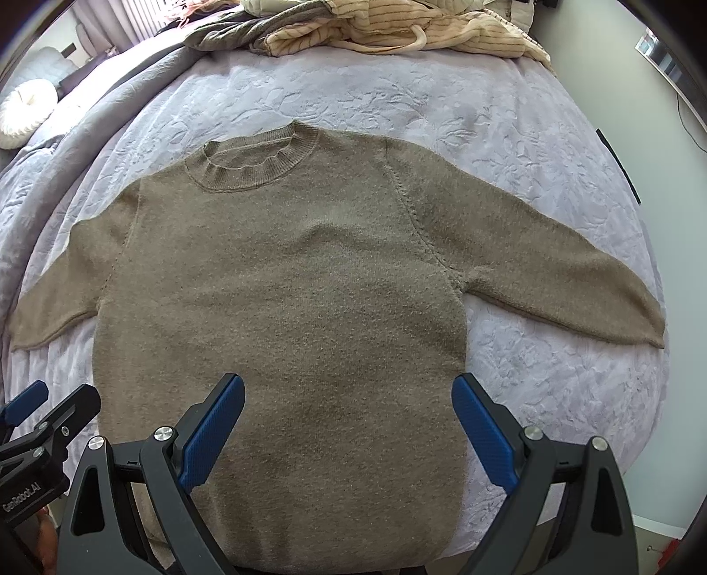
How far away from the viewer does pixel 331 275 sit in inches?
9.51

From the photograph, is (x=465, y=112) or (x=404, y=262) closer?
(x=404, y=262)

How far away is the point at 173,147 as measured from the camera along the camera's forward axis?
0.961 ft

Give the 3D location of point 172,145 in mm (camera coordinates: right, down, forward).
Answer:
(-260, -232, 293)

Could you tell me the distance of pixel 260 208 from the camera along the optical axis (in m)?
0.264

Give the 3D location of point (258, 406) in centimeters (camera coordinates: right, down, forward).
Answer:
(-7.4, 8.6, 20.7)

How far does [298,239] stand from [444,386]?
18.7cm

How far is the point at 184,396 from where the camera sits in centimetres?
21.2

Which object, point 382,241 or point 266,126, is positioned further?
point 266,126

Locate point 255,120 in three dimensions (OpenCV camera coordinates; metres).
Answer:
(-0.125, -0.246, 0.294)

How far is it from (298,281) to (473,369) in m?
0.175

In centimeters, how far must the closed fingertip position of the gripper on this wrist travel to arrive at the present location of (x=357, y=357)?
9.0

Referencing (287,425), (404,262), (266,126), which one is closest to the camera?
(287,425)

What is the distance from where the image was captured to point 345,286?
0.774ft

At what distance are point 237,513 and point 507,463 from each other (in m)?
0.235

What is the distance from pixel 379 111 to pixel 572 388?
39.8 cm

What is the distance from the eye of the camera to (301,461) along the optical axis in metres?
0.194

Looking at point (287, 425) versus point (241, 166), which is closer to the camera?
point (287, 425)

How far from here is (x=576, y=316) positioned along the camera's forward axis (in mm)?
213

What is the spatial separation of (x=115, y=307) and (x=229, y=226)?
0.176m

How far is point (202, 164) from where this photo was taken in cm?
28.0

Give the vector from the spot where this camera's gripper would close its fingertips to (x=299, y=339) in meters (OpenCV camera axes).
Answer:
(-0.041, -0.005, 0.094)

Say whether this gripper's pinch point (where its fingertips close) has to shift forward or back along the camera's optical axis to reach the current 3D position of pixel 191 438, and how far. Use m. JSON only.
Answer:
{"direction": "back", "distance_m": 0.059}

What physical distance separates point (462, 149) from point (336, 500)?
40.0cm

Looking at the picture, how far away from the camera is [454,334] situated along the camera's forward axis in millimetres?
215

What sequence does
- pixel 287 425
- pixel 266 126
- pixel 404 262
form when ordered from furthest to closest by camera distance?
pixel 266 126 > pixel 404 262 > pixel 287 425

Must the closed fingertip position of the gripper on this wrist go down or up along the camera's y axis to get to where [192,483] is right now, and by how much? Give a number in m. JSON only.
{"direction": "down", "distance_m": 0.019}
